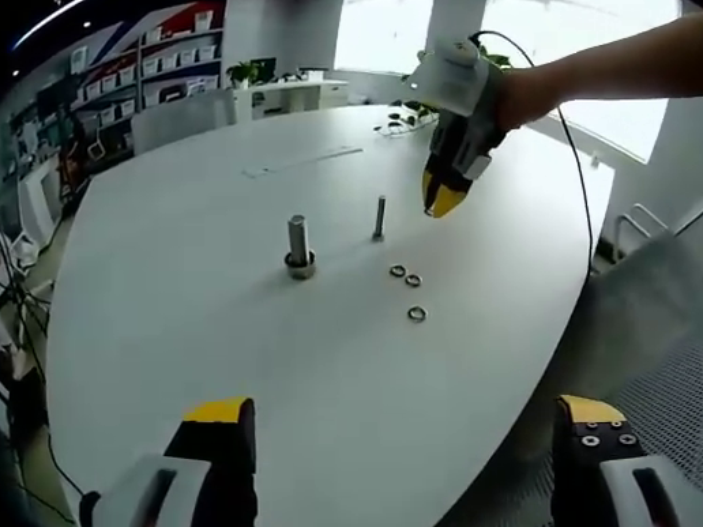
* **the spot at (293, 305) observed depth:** 28 cm.
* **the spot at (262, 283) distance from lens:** 30 cm.
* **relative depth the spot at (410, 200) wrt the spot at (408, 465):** 31 cm.
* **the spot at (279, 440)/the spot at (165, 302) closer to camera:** The spot at (279, 440).
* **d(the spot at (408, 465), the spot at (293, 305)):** 18 cm.
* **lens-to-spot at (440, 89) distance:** 20 cm.
